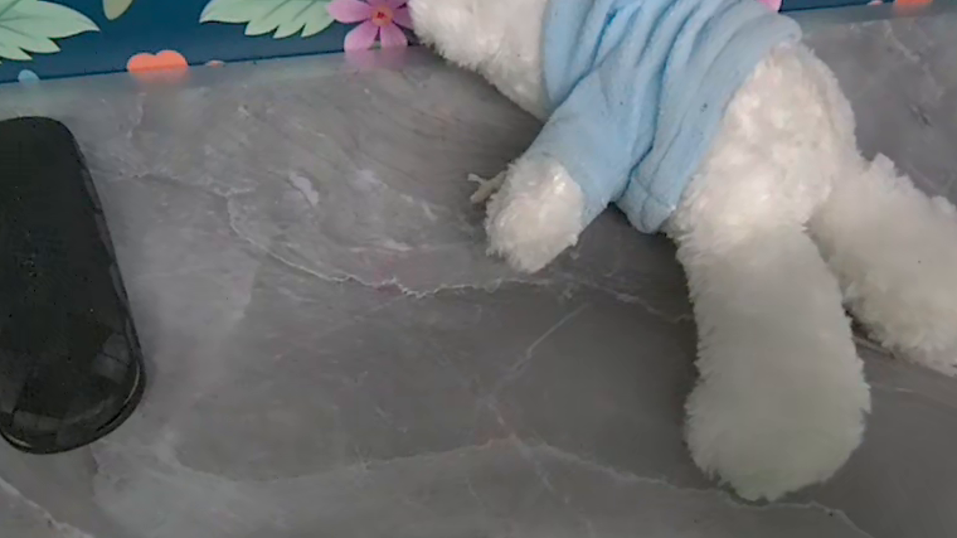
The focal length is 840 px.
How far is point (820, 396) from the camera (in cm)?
33.7
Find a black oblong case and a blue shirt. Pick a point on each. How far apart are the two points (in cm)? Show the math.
Black oblong case: pixel (39, 284), depth: about 35.1 cm
Blue shirt: pixel (660, 32), depth: about 36.2 cm
Gap across the image: about 27.8 cm
Depth gap = 36.2 - 35.1 = 1.1 cm
Distance = sqrt(gap across the image^2 + depth gap^2) = sqrt(27.8^2 + 1.1^2) = 27.8 cm
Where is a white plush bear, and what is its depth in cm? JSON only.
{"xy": [895, 257], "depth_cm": 38.6}
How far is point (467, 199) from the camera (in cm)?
44.1
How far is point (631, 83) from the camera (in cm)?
36.6
